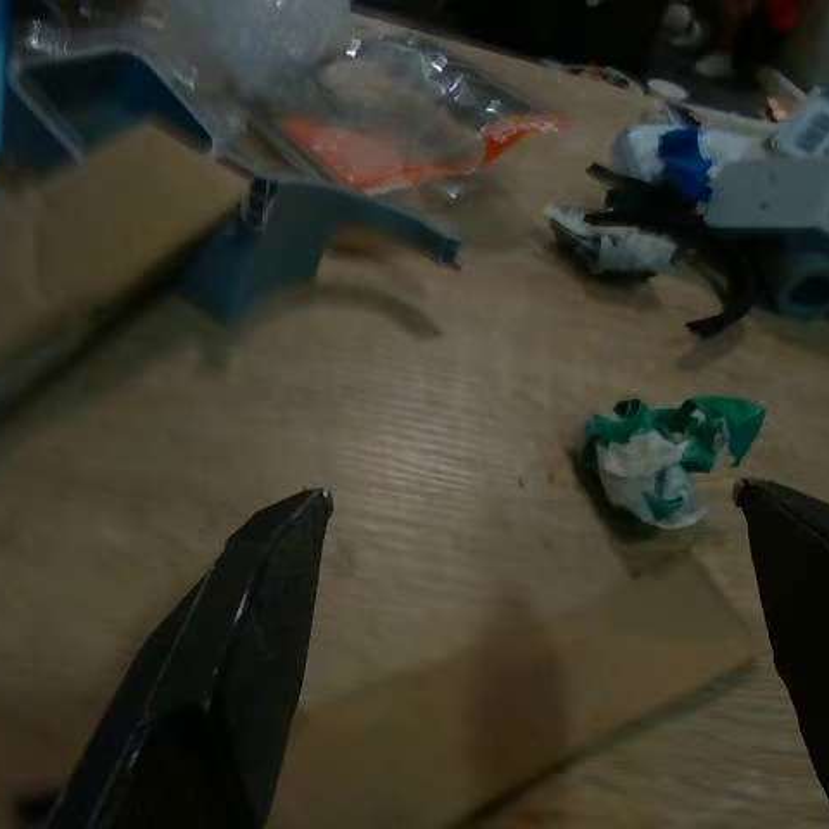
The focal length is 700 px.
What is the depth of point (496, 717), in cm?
16.2
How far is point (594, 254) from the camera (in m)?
0.304
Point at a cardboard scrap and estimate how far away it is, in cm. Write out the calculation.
Location: (418, 750)
Endpoints: (480, 646), (534, 778)
Size in pixels = √((534 − 480)² + (778 − 646)²) = 143 px
Physical size ≈ 3.2 cm
Depth = focal length × physical size / size in pixels = 700 × 3.2 / 143 = 15.7 cm
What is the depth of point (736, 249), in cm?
33.8
